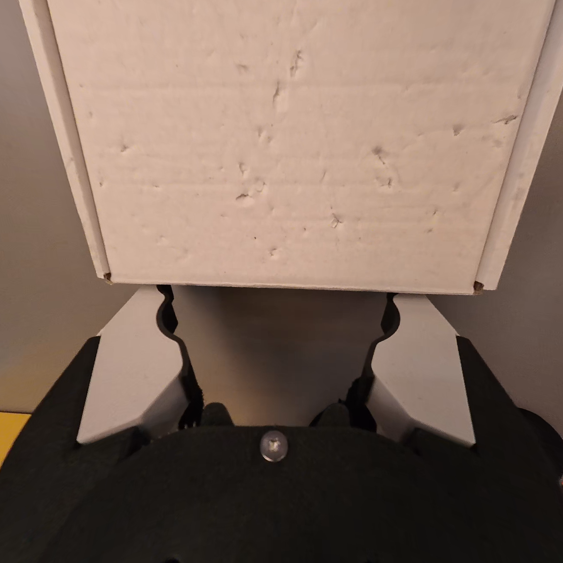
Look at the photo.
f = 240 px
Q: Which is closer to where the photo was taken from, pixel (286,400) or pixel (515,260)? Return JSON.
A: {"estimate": "pixel (515,260)"}
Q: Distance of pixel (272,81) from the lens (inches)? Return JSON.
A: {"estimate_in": 2.9}
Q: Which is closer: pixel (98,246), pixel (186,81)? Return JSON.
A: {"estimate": "pixel (186,81)"}
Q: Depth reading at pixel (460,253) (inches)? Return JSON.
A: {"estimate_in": 3.4}
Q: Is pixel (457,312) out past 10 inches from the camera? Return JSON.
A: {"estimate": false}
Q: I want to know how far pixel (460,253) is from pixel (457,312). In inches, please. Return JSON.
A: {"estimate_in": 3.3}
